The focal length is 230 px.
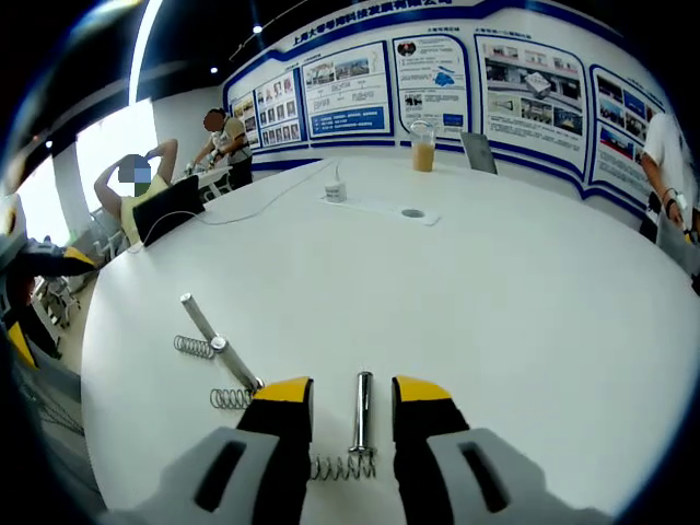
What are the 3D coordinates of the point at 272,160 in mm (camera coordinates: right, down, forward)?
(-1326, -1795, 3279)

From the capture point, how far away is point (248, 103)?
281.7 cm

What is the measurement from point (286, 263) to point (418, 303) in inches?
6.81

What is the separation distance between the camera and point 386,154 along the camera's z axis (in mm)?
2148

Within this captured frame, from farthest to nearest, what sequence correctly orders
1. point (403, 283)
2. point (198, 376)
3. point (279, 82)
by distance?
point (279, 82) → point (403, 283) → point (198, 376)

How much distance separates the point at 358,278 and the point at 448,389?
15.1cm

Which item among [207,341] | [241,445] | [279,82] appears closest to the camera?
[241,445]

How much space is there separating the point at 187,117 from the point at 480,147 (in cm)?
478.5

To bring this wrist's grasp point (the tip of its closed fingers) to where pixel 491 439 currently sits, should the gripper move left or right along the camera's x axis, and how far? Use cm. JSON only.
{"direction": "right", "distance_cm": 4.0}

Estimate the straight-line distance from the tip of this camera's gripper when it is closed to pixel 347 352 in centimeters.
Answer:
4.9

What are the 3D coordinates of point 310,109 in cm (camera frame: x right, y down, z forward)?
(-54.9, -199.2, 231.5)

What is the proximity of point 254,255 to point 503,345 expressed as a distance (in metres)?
0.327

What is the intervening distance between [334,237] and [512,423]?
0.311m

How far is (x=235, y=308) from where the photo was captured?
0.223 metres

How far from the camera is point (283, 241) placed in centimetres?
34.1

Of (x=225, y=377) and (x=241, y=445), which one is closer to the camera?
(x=241, y=445)

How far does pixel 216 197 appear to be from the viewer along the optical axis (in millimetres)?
1870

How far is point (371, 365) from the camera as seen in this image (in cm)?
16.2

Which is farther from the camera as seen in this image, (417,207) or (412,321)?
(417,207)

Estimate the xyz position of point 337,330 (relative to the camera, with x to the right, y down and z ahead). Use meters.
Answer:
(-0.015, 0.052, 0.193)

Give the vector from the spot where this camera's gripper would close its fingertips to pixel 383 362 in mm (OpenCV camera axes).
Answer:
(18, 8, 38)

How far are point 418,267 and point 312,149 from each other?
296.8 centimetres

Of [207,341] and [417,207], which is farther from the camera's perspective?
[417,207]

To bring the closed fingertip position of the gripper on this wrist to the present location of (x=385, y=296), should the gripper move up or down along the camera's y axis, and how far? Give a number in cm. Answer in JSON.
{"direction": "up", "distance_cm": 3.6}

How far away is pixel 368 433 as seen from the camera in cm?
11.3

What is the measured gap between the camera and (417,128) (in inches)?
24.39

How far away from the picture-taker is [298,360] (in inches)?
6.67
